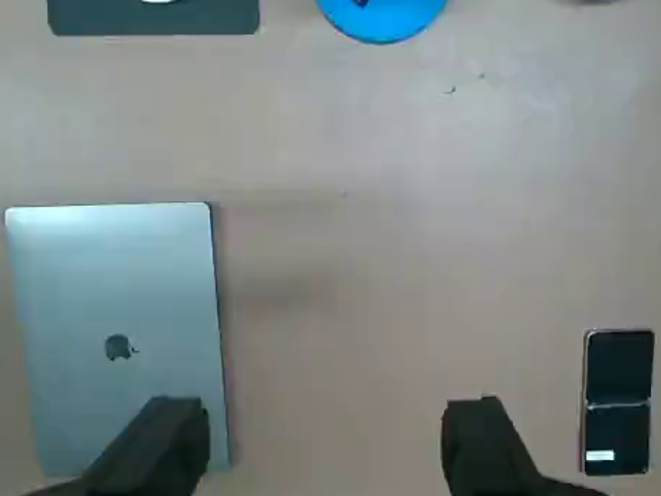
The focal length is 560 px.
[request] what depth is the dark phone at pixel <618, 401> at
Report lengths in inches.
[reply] About 23.5 inches
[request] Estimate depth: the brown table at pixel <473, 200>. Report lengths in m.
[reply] About 0.567 metres
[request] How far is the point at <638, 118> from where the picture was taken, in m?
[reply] About 0.543 metres
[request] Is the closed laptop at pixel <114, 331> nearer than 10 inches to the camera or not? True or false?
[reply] False
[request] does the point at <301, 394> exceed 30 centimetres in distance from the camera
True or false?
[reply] True
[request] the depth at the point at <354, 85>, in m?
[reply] About 0.552 metres
